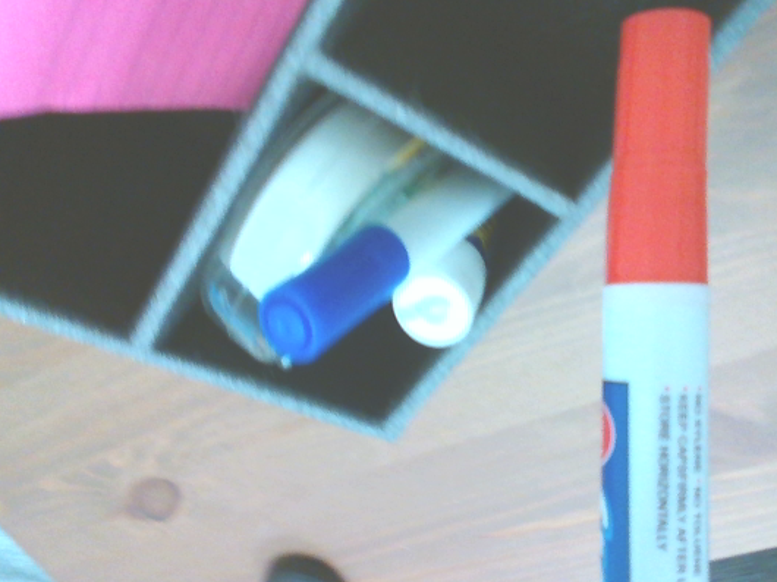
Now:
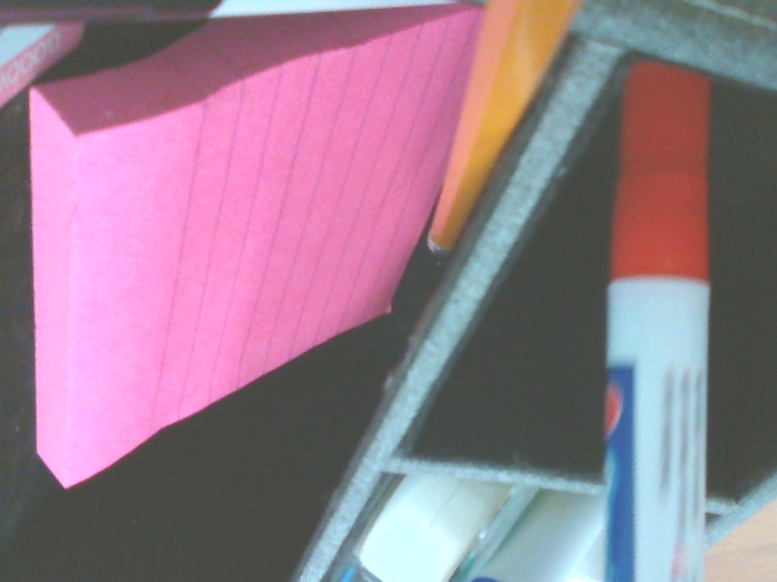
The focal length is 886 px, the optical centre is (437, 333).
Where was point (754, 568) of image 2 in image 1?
[507, 431]
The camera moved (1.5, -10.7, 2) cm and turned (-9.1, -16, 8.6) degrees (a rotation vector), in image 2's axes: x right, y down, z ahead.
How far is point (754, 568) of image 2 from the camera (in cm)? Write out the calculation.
In image 1: (507, 431)
Lens distortion: small
With the camera's turn undone = (507, 431) rotated by (9.1, 16, -8.6) degrees = (772, 259)
Disparity in y = 259 - 568 = -309 px
Pixels from centre = 259 - 333 = -74 px
Depth = (focal length * move down - pixels from centre * move ahead) / disparity = (886 * (-10.7) - (-74) * 2) / (-309) = (-9480.2 - (-148)) / (-309) = -9332.2 / (-309) = 30.2 cm
